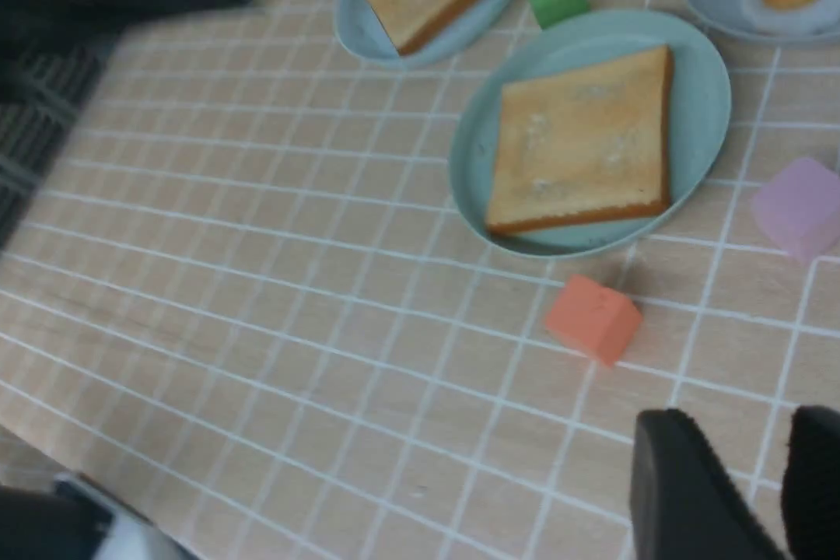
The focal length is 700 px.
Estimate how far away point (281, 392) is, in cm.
51.0
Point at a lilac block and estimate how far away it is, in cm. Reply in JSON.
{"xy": [803, 205], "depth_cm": 35.2}
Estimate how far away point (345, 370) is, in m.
0.490
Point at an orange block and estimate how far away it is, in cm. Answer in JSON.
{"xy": [594, 318], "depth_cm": 38.1}
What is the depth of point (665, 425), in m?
0.103
